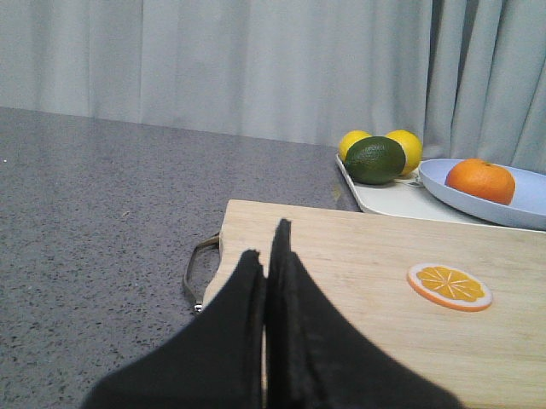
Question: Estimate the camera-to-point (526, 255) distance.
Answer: 38.2 centimeters

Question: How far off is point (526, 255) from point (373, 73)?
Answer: 46.2 centimeters

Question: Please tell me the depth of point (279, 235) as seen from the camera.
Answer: 13.2 centimeters

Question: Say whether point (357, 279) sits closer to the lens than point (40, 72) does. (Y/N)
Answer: Y

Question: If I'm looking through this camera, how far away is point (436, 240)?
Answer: 38.9 centimeters

